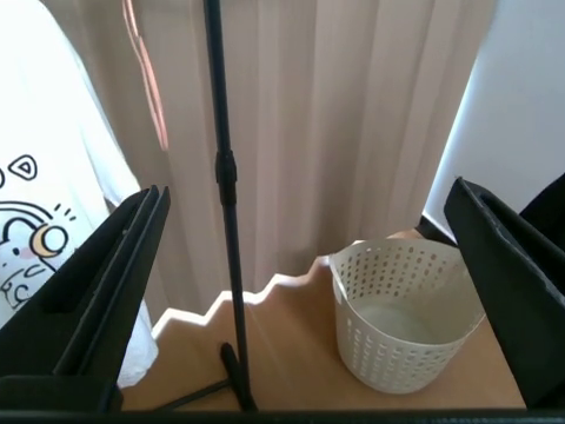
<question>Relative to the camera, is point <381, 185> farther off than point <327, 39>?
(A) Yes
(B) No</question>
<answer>(A)</answer>
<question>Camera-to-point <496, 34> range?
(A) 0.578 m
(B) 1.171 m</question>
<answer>(B)</answer>
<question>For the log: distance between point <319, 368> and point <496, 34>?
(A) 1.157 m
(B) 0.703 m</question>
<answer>(A)</answer>
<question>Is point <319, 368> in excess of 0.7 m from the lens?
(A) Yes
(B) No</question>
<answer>(A)</answer>
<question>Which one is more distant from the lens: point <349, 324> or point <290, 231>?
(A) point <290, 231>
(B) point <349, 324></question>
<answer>(A)</answer>
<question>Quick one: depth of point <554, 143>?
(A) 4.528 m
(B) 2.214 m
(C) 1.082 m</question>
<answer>(C)</answer>
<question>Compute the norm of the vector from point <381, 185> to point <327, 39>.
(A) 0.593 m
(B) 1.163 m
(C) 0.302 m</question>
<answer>(A)</answer>
